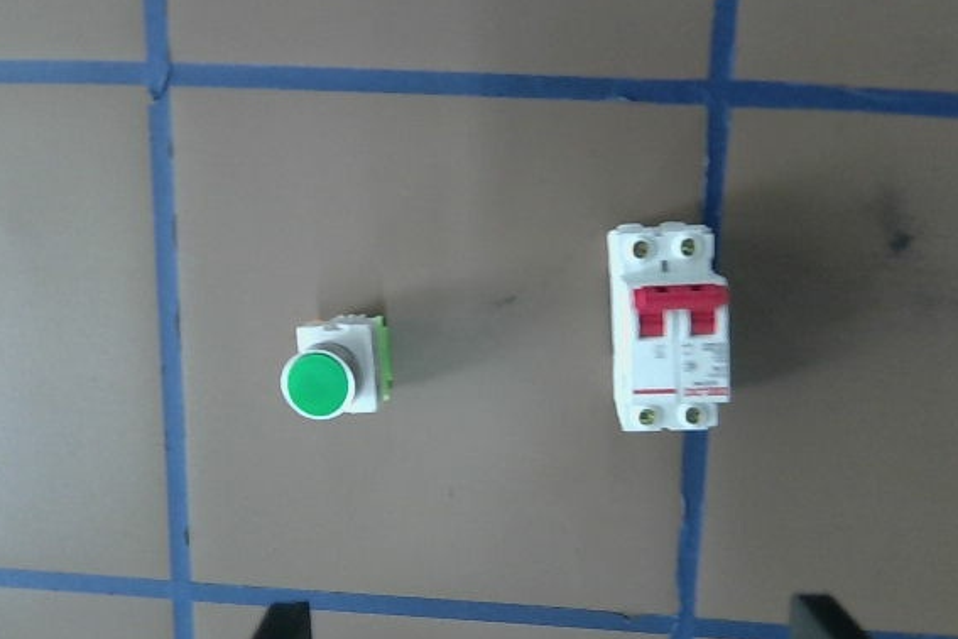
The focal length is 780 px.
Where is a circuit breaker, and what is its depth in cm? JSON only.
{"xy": [671, 328], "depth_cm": 29.4}
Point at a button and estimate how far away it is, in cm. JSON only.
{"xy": [335, 376], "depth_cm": 28.9}
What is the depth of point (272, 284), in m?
0.350
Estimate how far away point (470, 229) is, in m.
0.339
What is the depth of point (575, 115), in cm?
32.8
